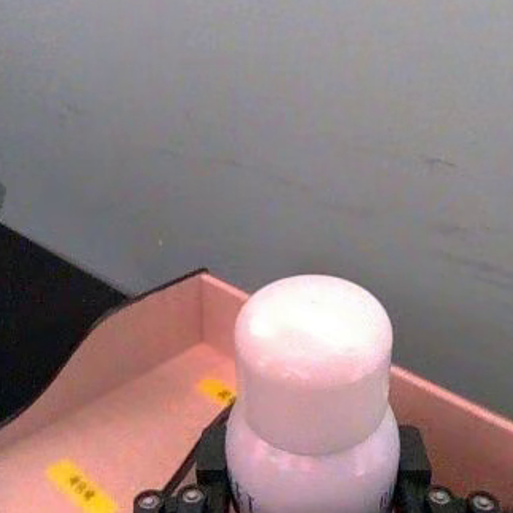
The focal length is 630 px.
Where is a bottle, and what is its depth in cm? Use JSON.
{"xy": [312, 431], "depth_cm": 12.4}
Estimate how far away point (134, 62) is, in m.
0.548
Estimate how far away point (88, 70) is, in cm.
59.8
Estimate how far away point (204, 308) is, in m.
0.434
